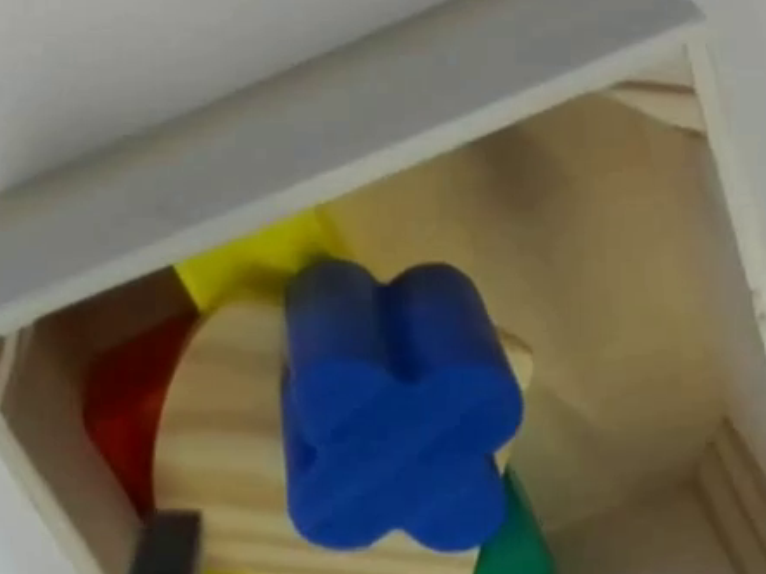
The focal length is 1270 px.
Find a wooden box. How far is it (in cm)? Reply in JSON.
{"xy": [312, 146], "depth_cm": 21.2}
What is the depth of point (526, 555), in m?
0.278
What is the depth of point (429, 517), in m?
0.213
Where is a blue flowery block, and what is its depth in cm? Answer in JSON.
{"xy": [407, 446], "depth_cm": 20.5}
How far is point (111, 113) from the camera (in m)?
0.252
